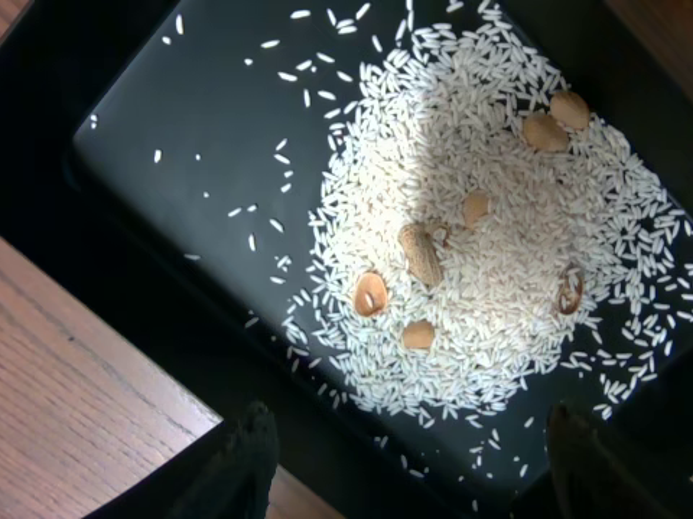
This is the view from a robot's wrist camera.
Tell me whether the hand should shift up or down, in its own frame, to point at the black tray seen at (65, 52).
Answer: Up.
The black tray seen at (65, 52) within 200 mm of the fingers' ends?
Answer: Yes.
